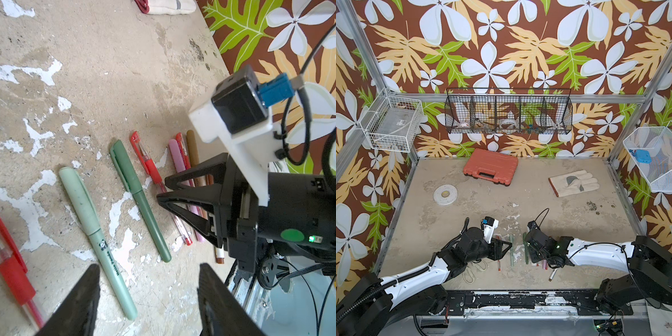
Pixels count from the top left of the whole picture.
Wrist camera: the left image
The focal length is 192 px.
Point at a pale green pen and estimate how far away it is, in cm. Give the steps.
Position in the image: (111, 265)
Edges: (66, 166), (133, 320)
Apparent span = sqrt((133 - 66)^2 + (320 - 166)^2) = 168 px
Real span: about 13.8 cm
Depth = focal length * real span / apparent span = 192 * 13.8 / 168 = 15.8 cm
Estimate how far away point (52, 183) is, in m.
0.16
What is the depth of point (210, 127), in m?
0.14
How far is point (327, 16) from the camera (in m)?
0.46
